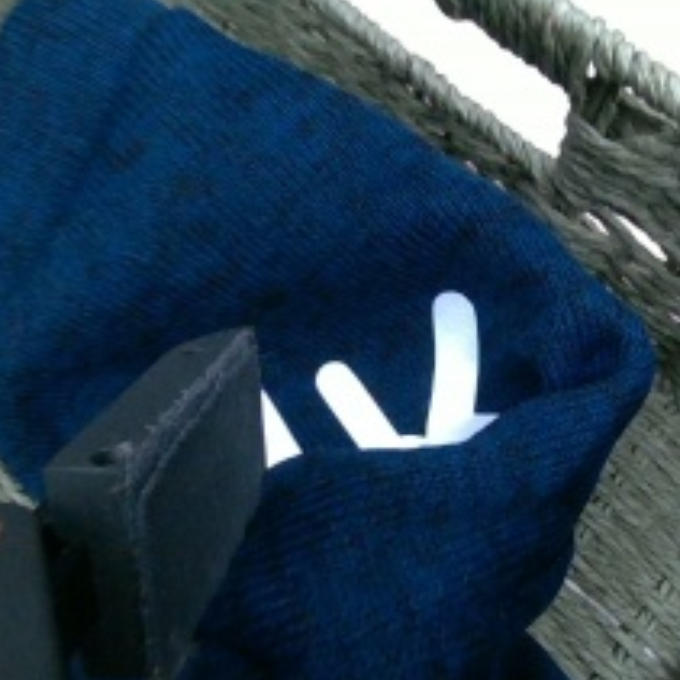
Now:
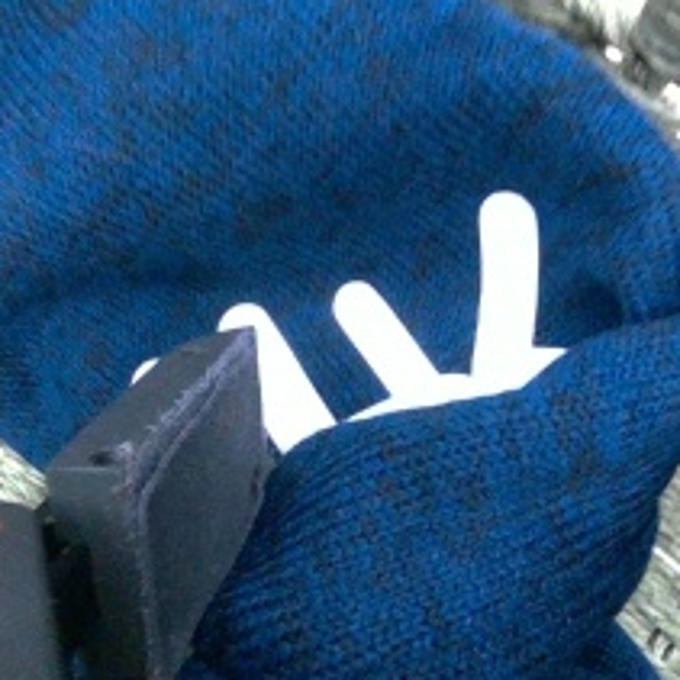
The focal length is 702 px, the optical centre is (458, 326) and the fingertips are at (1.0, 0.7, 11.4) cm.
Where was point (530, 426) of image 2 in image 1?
[484, 466]
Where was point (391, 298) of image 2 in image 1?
[362, 374]
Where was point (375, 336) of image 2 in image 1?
[349, 404]
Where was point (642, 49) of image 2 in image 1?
[560, 188]
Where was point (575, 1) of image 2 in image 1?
[510, 148]
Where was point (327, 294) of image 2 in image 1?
[311, 371]
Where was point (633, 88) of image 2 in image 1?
[557, 214]
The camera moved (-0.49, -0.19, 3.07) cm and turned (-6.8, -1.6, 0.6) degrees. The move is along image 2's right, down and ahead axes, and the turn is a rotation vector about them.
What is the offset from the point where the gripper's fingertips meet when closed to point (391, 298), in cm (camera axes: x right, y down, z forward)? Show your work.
Match in image 1: (362, 374)
Lens distortion: small
Corrected for the turn = (362, 374) rotated by (6.8, 1.6, -0.6) degrees = (382, 291)
Shift in x = 382 - 391 = -9 px, too small to triangulate
Depth by eye ≈ 12.9 cm
Right of the camera = (x - centre x) · depth / focal length = (391 - 458) · 12.9 / 702 = -1.2 cm
Down from the camera = (y - centre y) · depth / focal length = (298 - 326) · 12.9 / 702 = -0.5 cm
From the fingertips = (right, down, depth) - fingertips = (-1.2, -0.5, 12.9) - (1.0, 0.7, 11.4) = (-2.2, -1.2, 1.5) cm
If I closed now, would that point be between the fingertips? no
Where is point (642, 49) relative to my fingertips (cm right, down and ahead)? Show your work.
Match in image 1: (560, 188)
Lens distortion: small
Corrected for the turn = (560, 188) rotated by (6.8, 1.6, -0.6) degrees = (582, 97)
Shift in x = 582 - 642 = -60 px
Pixels from centre = 582 - 458 = 124 px
Depth = (focal length · move right - pixels from centre · move ahead) / shift = (702 · (-0.49) - 124 · 3.07) / (-60) = (-343.98 - 380.68) / (-60) = -724.66 / (-60) = 12.1 cm
Right of the camera = (x - centre x) · depth / focal length = (642 - 458) · 12.1 / 702 = 3.2 cm
Down from the camera = (y - centre y) · depth / focal length = (49 - 326) · 12.1 / 702 = -4.8 cm
From the fingertips = (right, down, depth) - fingertips = (3.2, -4.8, 12.1) - (1.0, 0.7, 11.4) = (2.2, -5.5, 0.7) cm
If I closed now, would that point be between the fingertips? no
